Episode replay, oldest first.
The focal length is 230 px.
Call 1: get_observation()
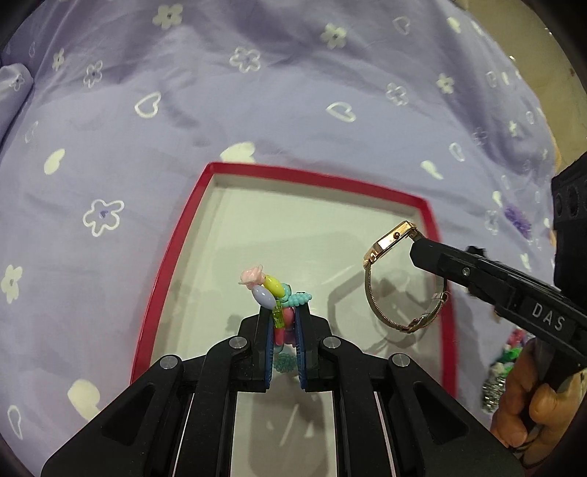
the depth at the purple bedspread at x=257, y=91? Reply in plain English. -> Measured from the camera, the purple bedspread at x=257, y=91 is 23.1 centimetres away.
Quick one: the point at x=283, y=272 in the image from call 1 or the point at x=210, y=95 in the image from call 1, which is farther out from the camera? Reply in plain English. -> Looking at the point at x=210, y=95 in the image from call 1 and the point at x=283, y=272 in the image from call 1, the one further back is the point at x=210, y=95 in the image from call 1.
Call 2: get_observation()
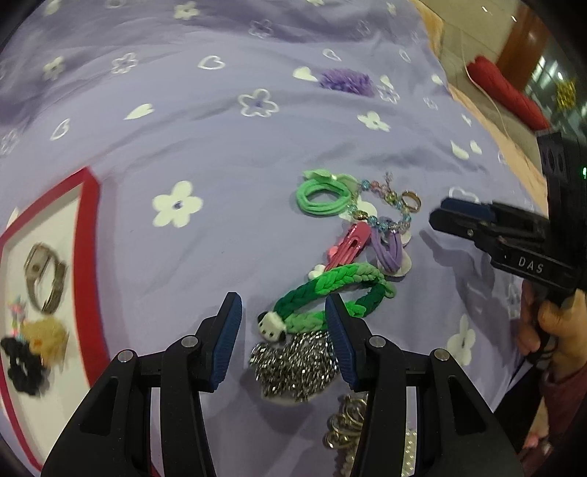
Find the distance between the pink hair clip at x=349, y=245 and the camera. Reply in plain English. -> Along the camera's viewing axis, the pink hair clip at x=349, y=245 is 15.6 centimetres out.
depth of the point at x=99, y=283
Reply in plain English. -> The camera is separated from the point at x=99, y=283 by 12.8 centimetres.
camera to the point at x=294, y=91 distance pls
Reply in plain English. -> The point at x=294, y=91 is at a depth of 23.0 centimetres.
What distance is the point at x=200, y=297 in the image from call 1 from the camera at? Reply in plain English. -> From where the picture was taken, the point at x=200, y=297 in the image from call 1 is about 14.9 centimetres away.
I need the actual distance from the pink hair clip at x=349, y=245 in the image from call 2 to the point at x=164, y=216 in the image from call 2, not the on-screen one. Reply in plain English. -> distance from the pink hair clip at x=349, y=245 in the image from call 2 to the point at x=164, y=216 in the image from call 2 is roughly 14.0 centimetres
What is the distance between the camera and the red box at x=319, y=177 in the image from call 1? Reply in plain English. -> The camera is separated from the red box at x=319, y=177 in the image from call 1 by 19.2 centimetres.
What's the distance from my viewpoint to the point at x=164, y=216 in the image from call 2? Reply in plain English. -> The depth of the point at x=164, y=216 in the image from call 2 is 15.8 centimetres.
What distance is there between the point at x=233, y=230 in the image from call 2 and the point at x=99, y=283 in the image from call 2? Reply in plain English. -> The segment joining the point at x=233, y=230 in the image from call 2 and the point at x=99, y=283 in the image from call 2 has a length of 11.5 centimetres.
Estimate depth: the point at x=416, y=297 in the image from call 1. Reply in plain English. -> The scene depth at the point at x=416, y=297 in the image from call 1 is 16.7 centimetres.
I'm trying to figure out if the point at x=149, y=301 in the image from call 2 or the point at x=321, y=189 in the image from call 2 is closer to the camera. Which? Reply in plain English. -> Looking at the point at x=149, y=301 in the image from call 2 and the point at x=321, y=189 in the image from call 2, the camera sits closer to the point at x=149, y=301 in the image from call 2.
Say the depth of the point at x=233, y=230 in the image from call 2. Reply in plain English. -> The point at x=233, y=230 in the image from call 2 lies at roughly 15.9 centimetres from the camera.
